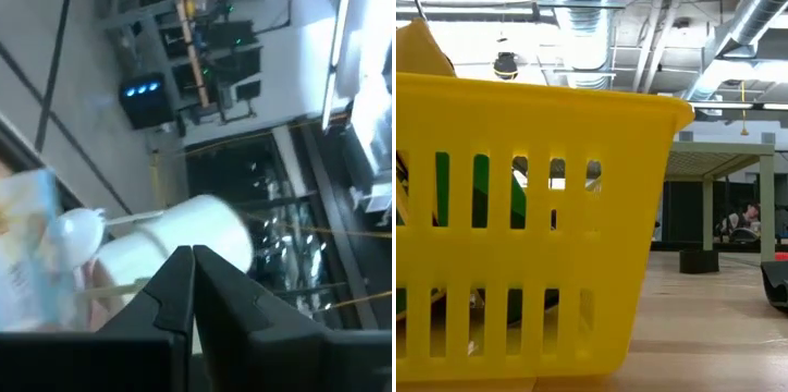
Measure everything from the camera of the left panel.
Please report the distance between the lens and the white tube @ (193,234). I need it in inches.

13.6 inches

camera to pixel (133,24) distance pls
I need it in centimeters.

279.4 centimeters

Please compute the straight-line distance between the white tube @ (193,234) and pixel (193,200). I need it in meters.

0.047 meters

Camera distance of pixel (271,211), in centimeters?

429.2 centimeters

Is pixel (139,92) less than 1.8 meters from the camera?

nope

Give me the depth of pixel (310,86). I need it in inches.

152.6 inches

